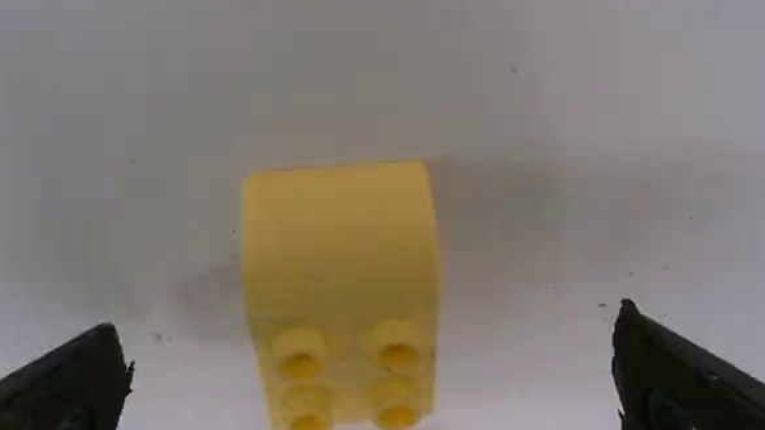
How far off is the studded yellow block at (x=342, y=282) from the hand's fingertips (metres)? Tell me briefly.
=> approx 0.023 metres
